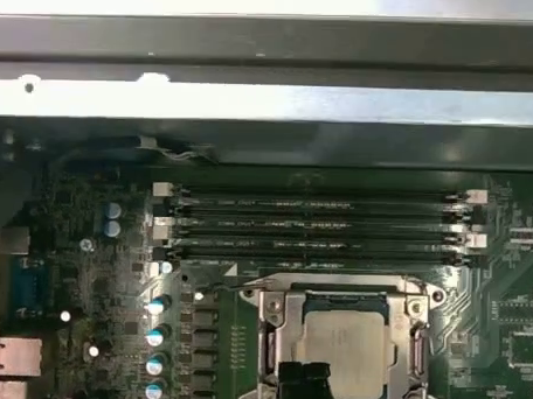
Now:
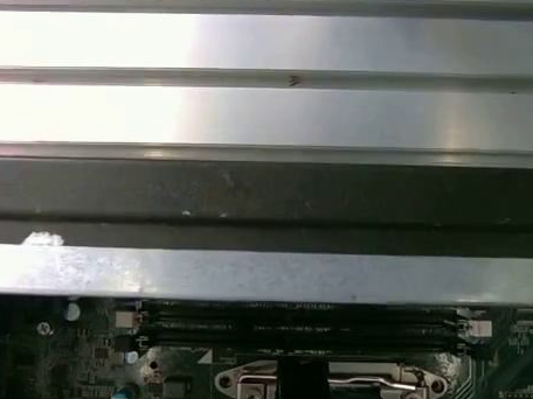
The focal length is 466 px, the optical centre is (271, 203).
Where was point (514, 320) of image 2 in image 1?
[508, 238]
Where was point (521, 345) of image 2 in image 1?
[513, 261]
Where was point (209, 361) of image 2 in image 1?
[235, 273]
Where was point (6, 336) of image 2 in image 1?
[52, 252]
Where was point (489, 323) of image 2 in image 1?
[484, 236]
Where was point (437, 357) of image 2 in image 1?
[438, 270]
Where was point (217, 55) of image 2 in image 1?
[238, 1]
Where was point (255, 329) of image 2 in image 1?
[275, 245]
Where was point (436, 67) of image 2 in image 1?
[440, 12]
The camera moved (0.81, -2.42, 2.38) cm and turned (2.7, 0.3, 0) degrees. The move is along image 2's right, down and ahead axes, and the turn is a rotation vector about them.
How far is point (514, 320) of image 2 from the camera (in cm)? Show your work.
Same point in image 1: (508, 238)
Lens distortion: small
With the camera's turn undone = (508, 238) rotated by (-2.7, -0.3, 0) degrees = (506, 260)
Shift in y = 260 - 320 = -60 px
Pixels from centre = 260 - 203 = 57 px
Depth = (focal length × move down - pixels from centre × move ahead) / shift = (466 × (-2.42) - 57 × 2.38) / (-60) = (-1127.72 - 135.66) / (-60) = -1263.38 / (-60) = 21.1 cm
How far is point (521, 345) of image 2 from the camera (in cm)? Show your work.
Same point in image 1: (513, 261)
Lens distortion: small
With the camera's turn undone = (513, 261) rotated by (-2.7, -0.3, 0) degrees = (512, 283)
Shift in y = 283 - 345 = -62 px
Pixels from centre = 283 - 203 = 80 px
Depth = (focal length × move down - pixels from centre × move ahead) / shift = (466 × (-2.42) - 80 × 2.38) / (-62) = (-1127.72 - 190.4) / (-62) = -1318.12 / (-62) = 21.3 cm
